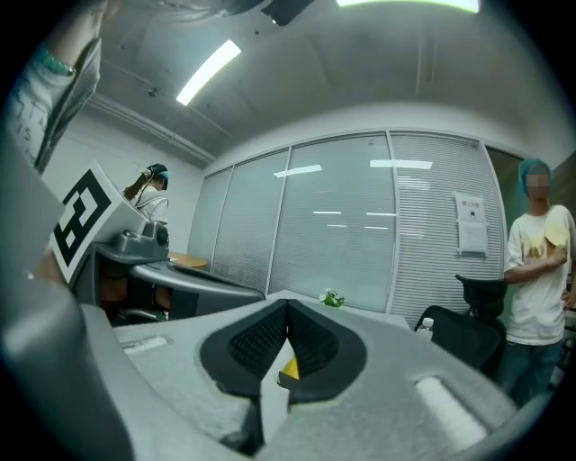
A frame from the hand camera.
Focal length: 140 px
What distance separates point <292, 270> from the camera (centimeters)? That's 130.4 centimeters.
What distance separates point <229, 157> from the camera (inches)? Estimated at 93.9 inches.
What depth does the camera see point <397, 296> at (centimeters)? Close to 81.3 centimeters.
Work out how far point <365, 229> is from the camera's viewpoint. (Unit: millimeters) About 1045 millimeters from the camera.
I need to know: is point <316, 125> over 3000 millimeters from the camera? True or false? false
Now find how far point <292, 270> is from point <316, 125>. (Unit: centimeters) About 181.3 centimeters apart.
